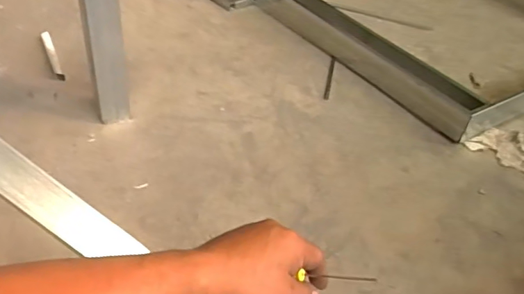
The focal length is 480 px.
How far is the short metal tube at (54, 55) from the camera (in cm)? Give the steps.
Endpoints: (43, 31), (61, 80)
True span ≈ 16.7 cm
Apparent span = √((61 - 43)² + (80 - 31)²) = 52 px
Distance from the camera = focal length × true span / apparent span = 480 × 16.7 / 52 = 154.2 cm
